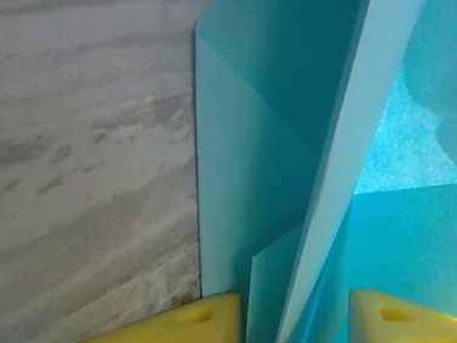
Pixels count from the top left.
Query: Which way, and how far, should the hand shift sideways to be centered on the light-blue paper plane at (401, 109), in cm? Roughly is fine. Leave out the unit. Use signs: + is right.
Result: +2
